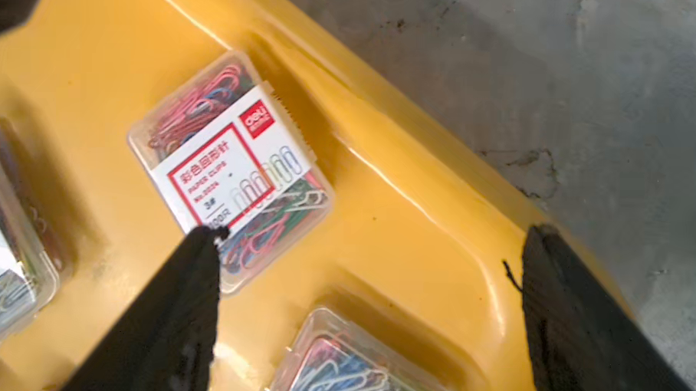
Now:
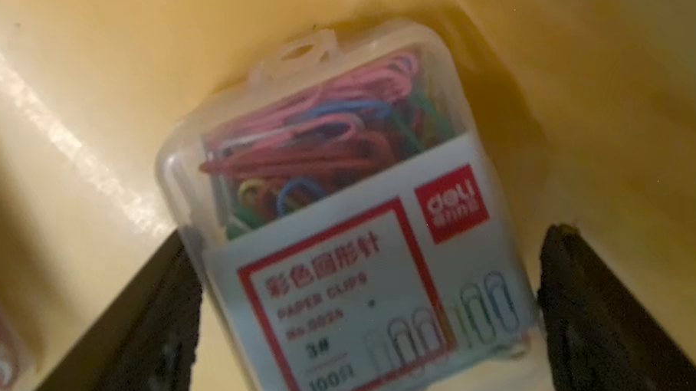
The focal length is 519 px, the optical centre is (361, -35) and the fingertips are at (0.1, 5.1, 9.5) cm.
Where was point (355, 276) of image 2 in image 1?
[220, 163]
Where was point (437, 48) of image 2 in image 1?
[241, 56]
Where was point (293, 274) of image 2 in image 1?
[192, 169]
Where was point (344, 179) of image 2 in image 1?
[208, 121]
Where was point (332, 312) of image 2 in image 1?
[213, 184]
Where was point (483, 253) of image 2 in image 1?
[276, 138]
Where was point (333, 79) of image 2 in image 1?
[202, 81]
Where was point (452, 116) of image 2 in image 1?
[252, 81]
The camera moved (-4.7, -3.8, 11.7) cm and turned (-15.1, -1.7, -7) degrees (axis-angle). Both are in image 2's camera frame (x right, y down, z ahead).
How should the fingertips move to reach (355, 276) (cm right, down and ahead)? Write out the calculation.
Same point in image 1: (220, 163)
Lens distortion: small
With the camera's turn undone = (220, 163) rotated by (15.1, 1.7, 7) degrees = (230, 1)
Disparity in y = 1 - 276 = -275 px
Pixels from centre = 1 - (-35) = 36 px
Depth = (focal length * move down - pixels from centre * move ahead) / disparity = (519 * (-3.8) - 36 * 11.7) / (-275) = (-1972.2 - 421.2) / (-275) = -2393.4 / (-275) = 8.7 cm
Right of the camera: about -0.1 cm
Down from the camera: about 4.9 cm
Offset = (right, down, depth) - fingertips = (-0.1, 4.9, 8.7) - (0.1, 5.1, 9.5) = (-0.2, -0.2, -0.8) cm
Is that point where the fingertips would close? yes
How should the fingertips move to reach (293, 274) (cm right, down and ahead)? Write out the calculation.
Same point in image 1: (192, 169)
Lens distortion: small
With the camera's turn undone = (192, 169) rotated by (15.1, 1.7, 7) degrees = (204, 3)
Disparity in y = 3 - 274 = -271 px
Pixels from centre = 3 - (-35) = 38 px
Depth = (focal length * move down - pixels from centre * move ahead) / disparity = (519 * (-3.8) - 38 * 11.7) / (-271) = (-1972.2 - 444.6) / (-271) = -2416.8 / (-271) = 8.9 cm
Right of the camera: about -1.2 cm
Down from the camera: about 5.0 cm
Offset = (right, down, depth) - fingertips = (-1.2, 5.0, 8.9) - (0.1, 5.1, 9.5) = (-1.3, -0.1, -0.6) cm
Is that point where the fingertips would close? yes
